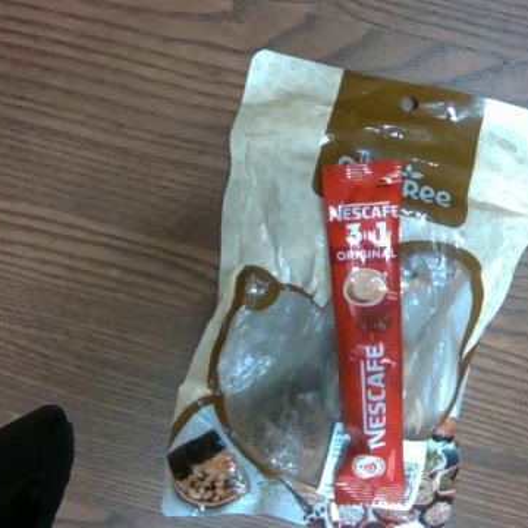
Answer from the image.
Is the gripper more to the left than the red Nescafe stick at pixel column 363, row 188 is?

Yes.

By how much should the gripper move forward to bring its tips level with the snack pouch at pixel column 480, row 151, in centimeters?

14.7 centimeters forward.

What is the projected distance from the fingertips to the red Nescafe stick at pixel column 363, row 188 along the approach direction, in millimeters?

124 millimeters along the approach axis.

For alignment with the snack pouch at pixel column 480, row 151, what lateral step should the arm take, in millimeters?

It comes to 75 millimeters to the right.

